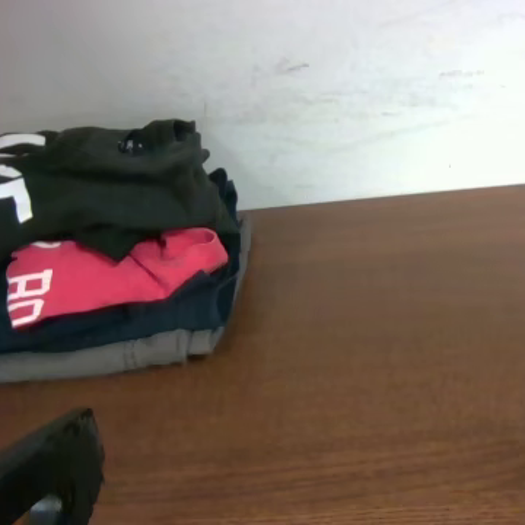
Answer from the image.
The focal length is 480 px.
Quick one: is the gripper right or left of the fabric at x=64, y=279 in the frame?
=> right
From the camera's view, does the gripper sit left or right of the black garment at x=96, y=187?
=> right
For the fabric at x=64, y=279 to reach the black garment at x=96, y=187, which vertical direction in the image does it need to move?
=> up
